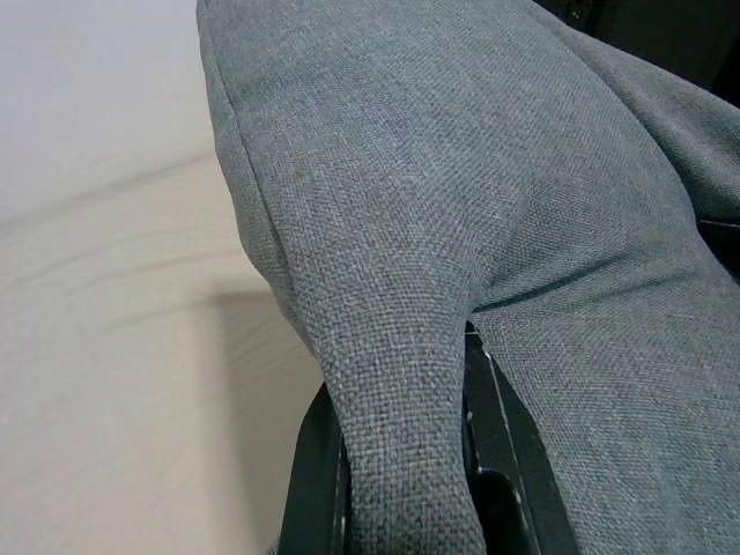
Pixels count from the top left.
In this picture, how far from the camera is pixel [346, 160] in mm? -> 98 millimeters
From the camera, how far is pixel [407, 232] in mm? -> 85 millimeters
How far apart are pixel [288, 204] and pixel [407, 232] in real space, point to point in mm? -> 25 millimeters
Is it pixel [599, 96] or pixel [708, 422] that's farther from the camera? -> pixel [599, 96]
